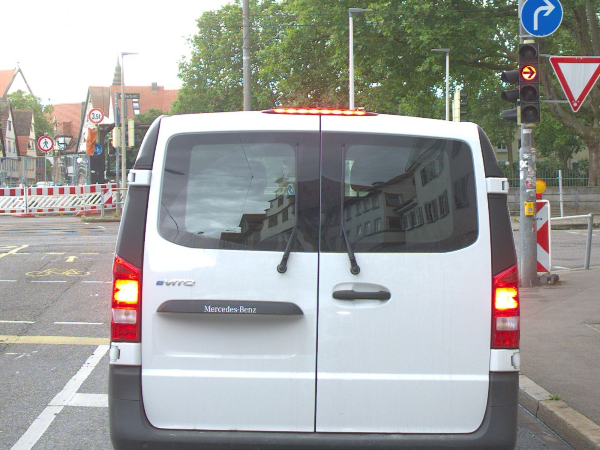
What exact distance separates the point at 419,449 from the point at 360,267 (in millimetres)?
803

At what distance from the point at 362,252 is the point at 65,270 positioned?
1491cm

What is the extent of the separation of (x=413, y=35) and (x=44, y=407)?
41.1 meters

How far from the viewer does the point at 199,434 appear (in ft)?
17.9

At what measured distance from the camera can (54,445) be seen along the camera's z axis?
7628mm

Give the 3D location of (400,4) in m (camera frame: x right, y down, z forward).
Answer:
(3.26, -7.11, 41.70)

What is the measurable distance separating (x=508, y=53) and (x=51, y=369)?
131 ft

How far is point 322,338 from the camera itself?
18.0ft

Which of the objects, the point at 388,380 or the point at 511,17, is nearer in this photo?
the point at 388,380

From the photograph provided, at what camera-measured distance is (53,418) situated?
27.6ft

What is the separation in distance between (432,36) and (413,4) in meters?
1.21

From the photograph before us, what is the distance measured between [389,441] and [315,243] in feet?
2.95

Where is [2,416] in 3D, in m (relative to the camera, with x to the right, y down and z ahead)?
(-1.96, 1.26, 8.48)

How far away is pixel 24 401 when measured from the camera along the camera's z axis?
903 cm

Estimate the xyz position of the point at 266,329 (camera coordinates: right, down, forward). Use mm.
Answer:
(-141, 443, 5474)

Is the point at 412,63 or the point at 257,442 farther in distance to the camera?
the point at 412,63

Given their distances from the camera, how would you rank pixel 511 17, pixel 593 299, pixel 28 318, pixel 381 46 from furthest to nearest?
1. pixel 511 17
2. pixel 381 46
3. pixel 593 299
4. pixel 28 318

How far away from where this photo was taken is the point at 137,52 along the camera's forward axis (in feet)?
132

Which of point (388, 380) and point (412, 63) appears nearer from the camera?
point (388, 380)

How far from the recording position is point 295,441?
546 cm

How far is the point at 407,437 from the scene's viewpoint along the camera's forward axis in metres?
5.49

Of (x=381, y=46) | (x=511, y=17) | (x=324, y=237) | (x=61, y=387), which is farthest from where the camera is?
(x=511, y=17)

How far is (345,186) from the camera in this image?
5463 millimetres
